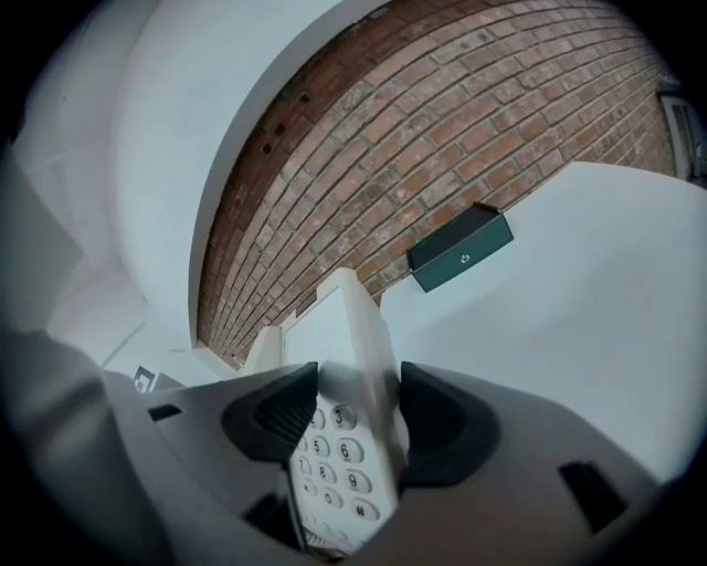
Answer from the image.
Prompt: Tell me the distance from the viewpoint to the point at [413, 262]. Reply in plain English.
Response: The point at [413, 262] sits 419 millimetres from the camera.

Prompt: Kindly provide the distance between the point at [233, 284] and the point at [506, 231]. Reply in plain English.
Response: The real-world distance between the point at [233, 284] and the point at [506, 231] is approximately 1147 millimetres.

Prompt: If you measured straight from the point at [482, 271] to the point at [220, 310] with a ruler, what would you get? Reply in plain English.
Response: Measured in 3D, the distance from the point at [482, 271] to the point at [220, 310] is 1451 millimetres.

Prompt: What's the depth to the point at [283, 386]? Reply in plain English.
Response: From where the picture was taken, the point at [283, 386] is about 64 millimetres away.

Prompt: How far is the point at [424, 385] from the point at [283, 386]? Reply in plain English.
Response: As the crow flies, the point at [424, 385] to the point at [283, 386] is 65 millimetres.

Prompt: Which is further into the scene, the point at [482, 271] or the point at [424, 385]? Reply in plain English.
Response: When the point at [482, 271] and the point at [424, 385] are compared by camera distance, the farther is the point at [482, 271].

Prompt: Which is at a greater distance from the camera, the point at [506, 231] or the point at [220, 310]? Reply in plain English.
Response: As for the point at [506, 231] and the point at [220, 310], the farther away is the point at [220, 310].

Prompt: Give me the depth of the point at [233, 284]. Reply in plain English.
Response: The point at [233, 284] appears at a camera distance of 814 millimetres.

